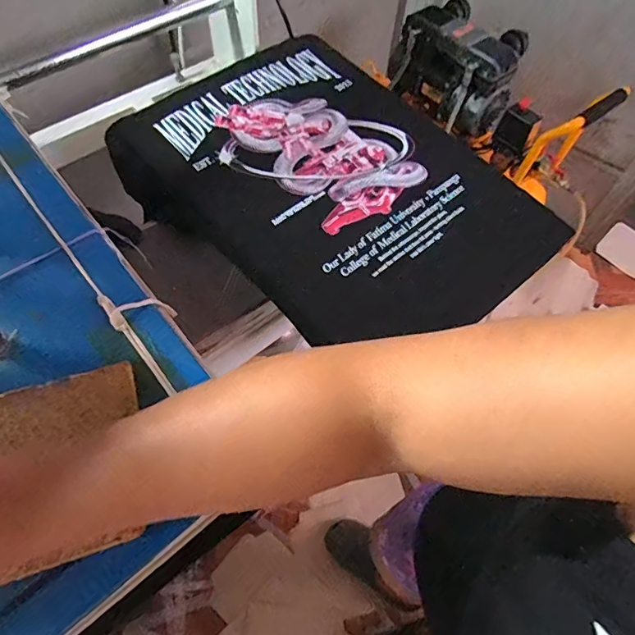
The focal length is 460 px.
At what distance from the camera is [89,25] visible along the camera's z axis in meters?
0.92

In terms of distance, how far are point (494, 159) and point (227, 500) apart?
105.4 centimetres

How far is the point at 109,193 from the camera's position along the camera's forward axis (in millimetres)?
918

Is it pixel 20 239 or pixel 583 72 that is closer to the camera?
pixel 20 239

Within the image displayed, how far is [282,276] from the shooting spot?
0.61 meters

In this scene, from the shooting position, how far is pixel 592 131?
1.27 meters

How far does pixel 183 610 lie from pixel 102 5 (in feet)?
4.44

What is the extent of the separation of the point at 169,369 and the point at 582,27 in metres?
1.44

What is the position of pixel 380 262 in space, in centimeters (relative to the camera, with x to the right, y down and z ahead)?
(8.4, -7.4, 60.8)

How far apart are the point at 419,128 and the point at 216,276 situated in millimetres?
388

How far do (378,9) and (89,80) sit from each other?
3.253ft

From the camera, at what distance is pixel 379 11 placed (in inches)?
56.45

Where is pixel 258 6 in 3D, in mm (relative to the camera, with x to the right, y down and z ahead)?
(-102, -542, 793)

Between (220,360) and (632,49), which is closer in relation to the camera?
(220,360)

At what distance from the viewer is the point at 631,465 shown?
7.10 inches

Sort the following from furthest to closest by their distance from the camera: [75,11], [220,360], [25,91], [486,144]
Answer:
[486,144]
[75,11]
[25,91]
[220,360]

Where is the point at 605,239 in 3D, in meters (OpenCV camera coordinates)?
(1.064, -0.289, 1.681)

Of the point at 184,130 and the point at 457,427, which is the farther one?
the point at 184,130

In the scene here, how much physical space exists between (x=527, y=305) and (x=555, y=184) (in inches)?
23.24

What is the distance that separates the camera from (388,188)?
66.4cm

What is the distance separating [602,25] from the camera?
1171mm

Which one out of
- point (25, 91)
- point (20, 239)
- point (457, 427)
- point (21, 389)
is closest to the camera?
point (457, 427)

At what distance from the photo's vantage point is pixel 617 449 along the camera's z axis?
18.1cm
